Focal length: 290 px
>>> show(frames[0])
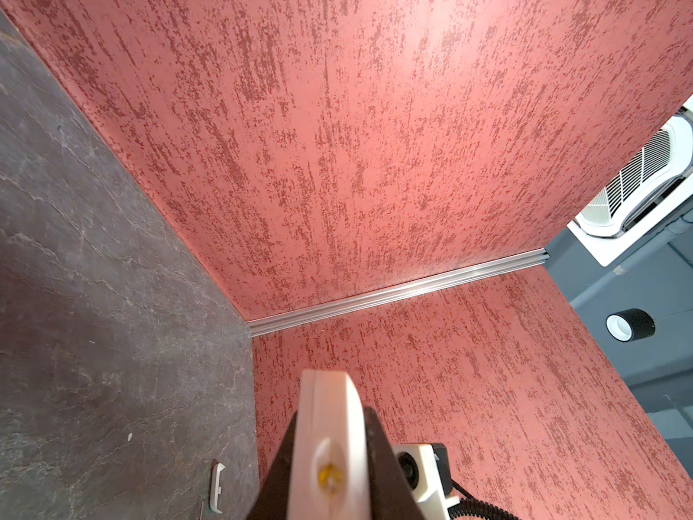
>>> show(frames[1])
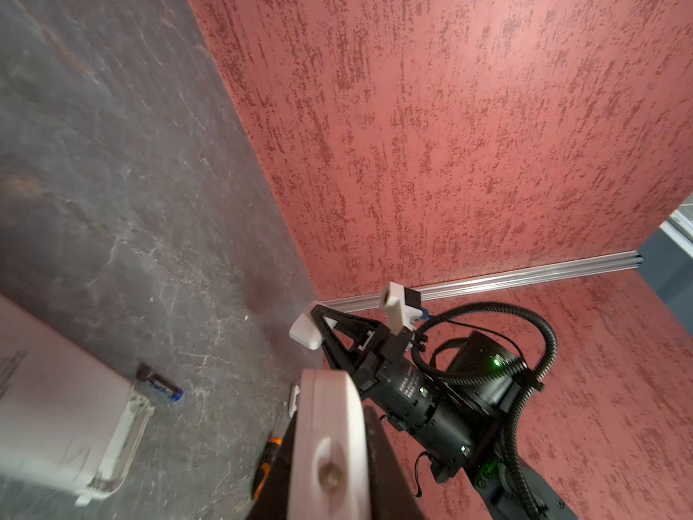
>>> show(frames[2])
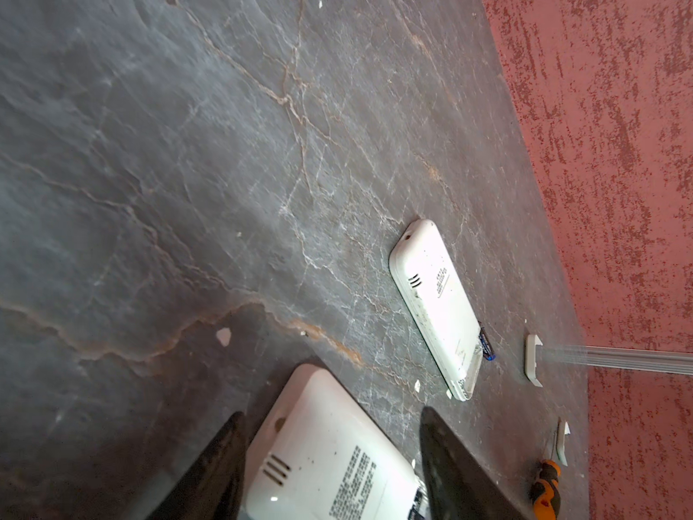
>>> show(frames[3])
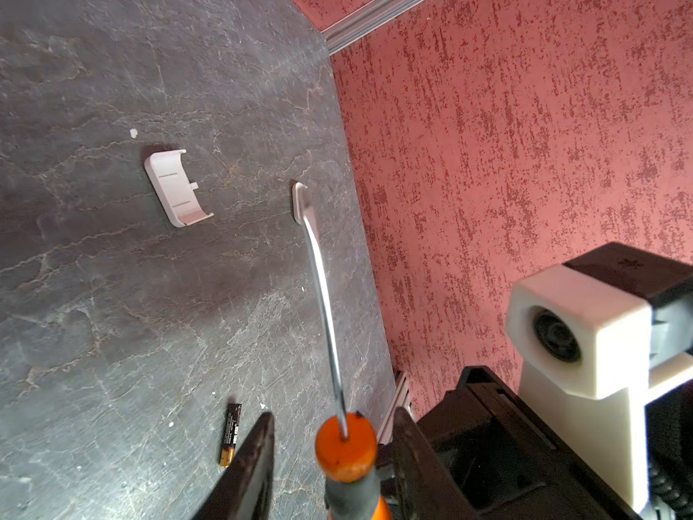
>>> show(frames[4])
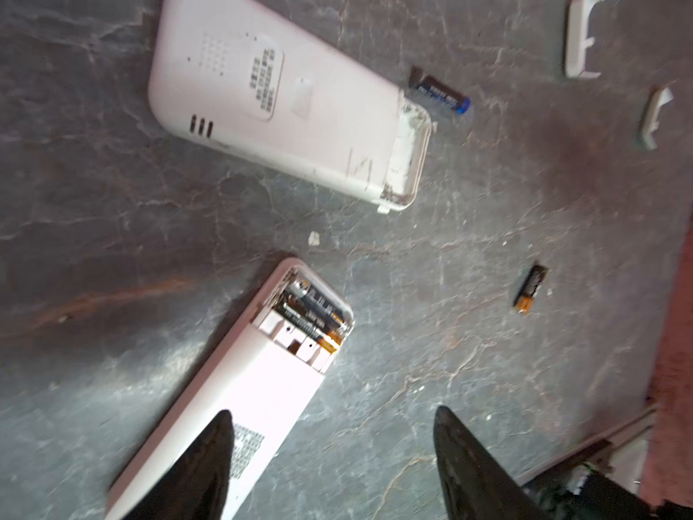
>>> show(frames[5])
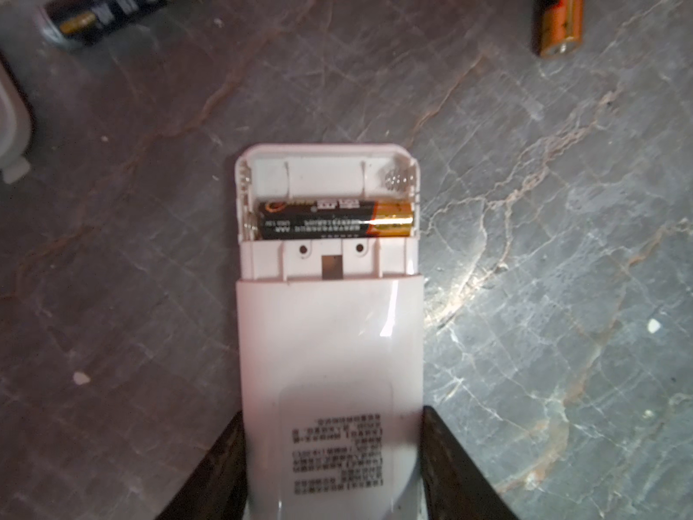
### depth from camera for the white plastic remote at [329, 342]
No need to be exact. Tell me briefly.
It's roughly 8 cm from the lens.

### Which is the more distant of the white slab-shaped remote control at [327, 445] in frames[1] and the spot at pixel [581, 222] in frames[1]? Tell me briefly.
The spot at pixel [581, 222] in frames[1].

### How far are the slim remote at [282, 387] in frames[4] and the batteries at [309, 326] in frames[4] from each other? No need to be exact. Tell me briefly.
Around 3 cm.

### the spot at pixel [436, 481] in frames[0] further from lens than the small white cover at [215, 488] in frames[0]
No

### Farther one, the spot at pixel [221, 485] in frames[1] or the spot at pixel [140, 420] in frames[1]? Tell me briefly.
The spot at pixel [221, 485] in frames[1] lies farther out.

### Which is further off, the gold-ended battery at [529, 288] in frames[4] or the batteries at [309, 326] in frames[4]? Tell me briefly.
Looks like the gold-ended battery.

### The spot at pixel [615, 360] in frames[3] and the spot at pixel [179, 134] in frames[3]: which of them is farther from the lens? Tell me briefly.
The spot at pixel [179, 134] in frames[3] is farther.

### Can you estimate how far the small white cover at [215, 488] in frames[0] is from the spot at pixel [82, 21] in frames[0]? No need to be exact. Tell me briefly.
Roughly 55 cm.

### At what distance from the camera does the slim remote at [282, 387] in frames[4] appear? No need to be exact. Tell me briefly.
14 cm from the camera.

